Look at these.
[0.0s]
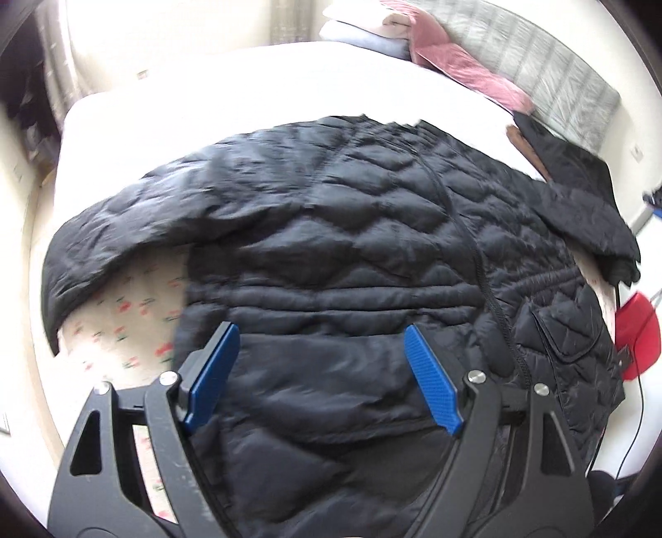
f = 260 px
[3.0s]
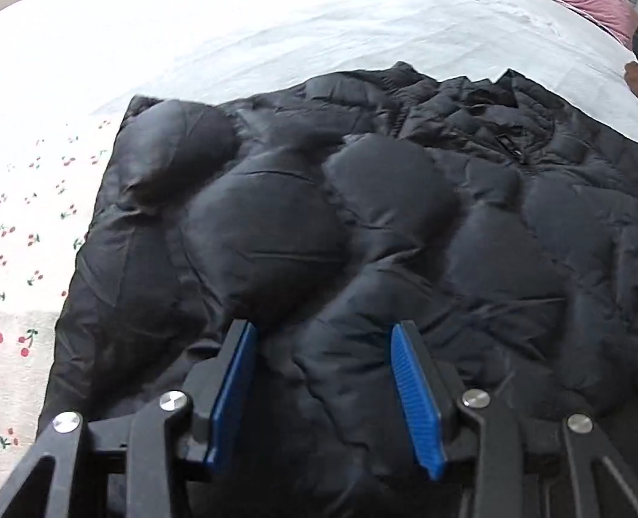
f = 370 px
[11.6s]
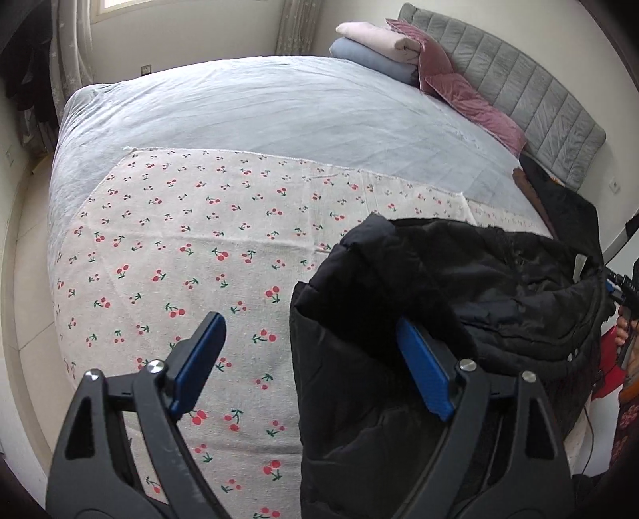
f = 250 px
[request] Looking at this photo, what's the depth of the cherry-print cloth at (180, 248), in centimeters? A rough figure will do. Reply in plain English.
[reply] It's 22 centimeters away.
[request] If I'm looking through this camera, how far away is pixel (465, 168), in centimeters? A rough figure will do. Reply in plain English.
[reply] I'd say 51 centimeters.
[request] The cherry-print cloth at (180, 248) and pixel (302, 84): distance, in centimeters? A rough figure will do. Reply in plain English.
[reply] About 67 centimeters.
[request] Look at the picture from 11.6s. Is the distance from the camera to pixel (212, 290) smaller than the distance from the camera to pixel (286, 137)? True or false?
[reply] True
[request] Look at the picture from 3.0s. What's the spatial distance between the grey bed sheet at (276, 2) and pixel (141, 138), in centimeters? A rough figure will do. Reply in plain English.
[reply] Close to 39 centimeters.
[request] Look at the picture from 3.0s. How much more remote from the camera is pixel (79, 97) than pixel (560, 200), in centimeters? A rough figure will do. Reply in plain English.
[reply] Depth difference is 9 centimeters.
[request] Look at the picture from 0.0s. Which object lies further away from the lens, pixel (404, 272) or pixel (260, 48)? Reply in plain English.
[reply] pixel (260, 48)
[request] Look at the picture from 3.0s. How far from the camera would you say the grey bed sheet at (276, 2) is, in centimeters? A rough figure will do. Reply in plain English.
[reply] Close to 41 centimeters.
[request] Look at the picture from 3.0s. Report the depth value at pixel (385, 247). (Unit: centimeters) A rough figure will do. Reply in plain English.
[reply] Approximately 15 centimeters.
